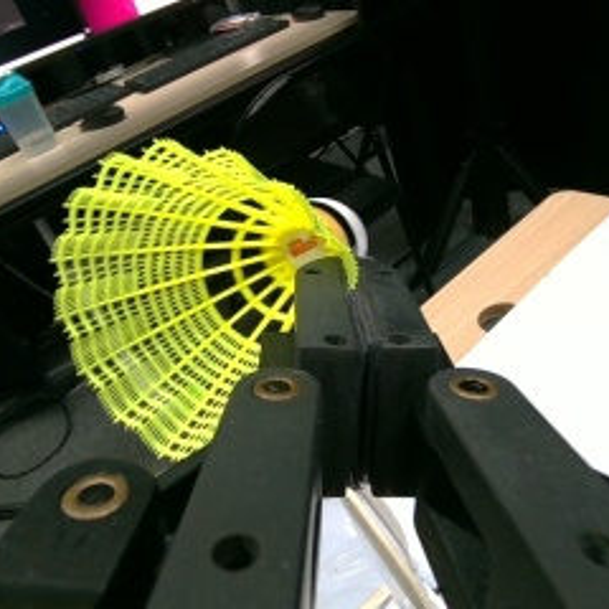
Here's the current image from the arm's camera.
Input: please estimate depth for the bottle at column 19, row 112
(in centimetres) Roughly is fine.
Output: That's 110 centimetres.
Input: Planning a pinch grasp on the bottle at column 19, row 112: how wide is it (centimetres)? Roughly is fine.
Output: Just about 9 centimetres.
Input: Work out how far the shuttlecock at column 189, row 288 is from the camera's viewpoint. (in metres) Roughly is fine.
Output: 0.16 metres from the camera.
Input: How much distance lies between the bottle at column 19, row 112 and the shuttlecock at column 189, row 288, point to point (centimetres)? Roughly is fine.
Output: About 115 centimetres.
